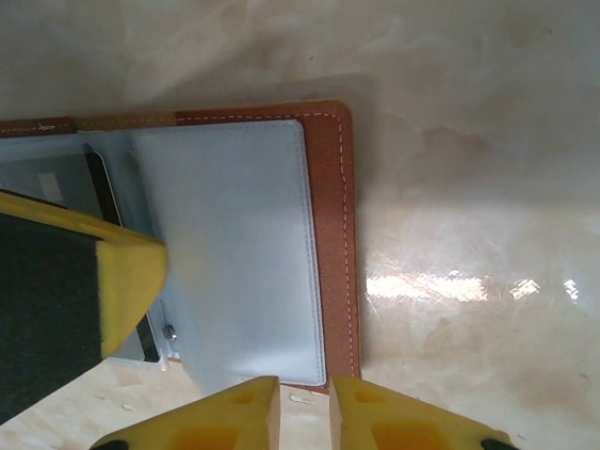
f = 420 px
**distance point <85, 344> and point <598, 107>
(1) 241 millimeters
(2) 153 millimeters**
(2)

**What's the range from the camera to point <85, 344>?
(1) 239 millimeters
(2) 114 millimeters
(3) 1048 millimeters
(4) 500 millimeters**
(2)

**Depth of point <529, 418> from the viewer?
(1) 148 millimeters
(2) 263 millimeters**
(1)

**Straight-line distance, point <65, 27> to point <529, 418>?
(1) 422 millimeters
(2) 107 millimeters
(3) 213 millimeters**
(3)

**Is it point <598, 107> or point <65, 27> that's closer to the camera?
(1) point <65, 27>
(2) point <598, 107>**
(2)

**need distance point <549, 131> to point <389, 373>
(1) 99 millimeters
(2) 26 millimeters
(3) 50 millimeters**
(1)

